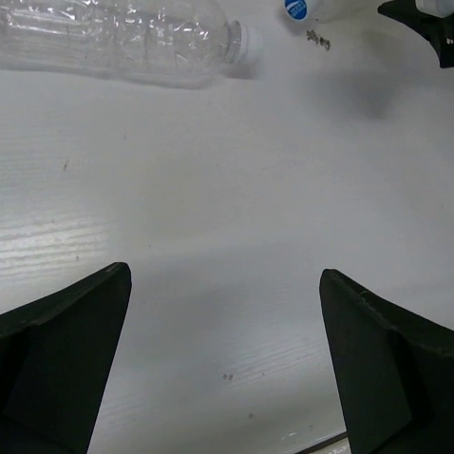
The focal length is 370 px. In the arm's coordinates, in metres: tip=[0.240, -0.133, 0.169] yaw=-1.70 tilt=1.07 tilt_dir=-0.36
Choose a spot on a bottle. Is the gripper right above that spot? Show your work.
Bottle: pixel (159, 42)
Spot straight below the gripper: (151, 277)
Offset right in the picture ~ -0.009 m, after correcting for the viewing angle (in raw pixels, the point is right of the landing spot)
Offset up in the picture ~ 0.177 m
Picture right, in the arm's axes = (cos(yaw), sin(yaw)) = (cos(-1.70), sin(-1.70)) = (-0.129, -0.992)
Picture up, in the arm's axes = (-sin(yaw), cos(yaw)) = (0.992, -0.129)
Move = offset right * picture right + offset up * picture up = -0.009 * (-0.129, -0.992) + 0.177 * (0.992, -0.129) = (0.177, -0.014) m
Target = tip + move = (0.240, -0.133) + (0.177, -0.014) = (0.417, -0.147) m
Length of the move = sqrt(0.177**2 + (-0.014)**2) = 0.178 m
Lined up (within 0.02 m)? 0.178 >= 0.02, so no
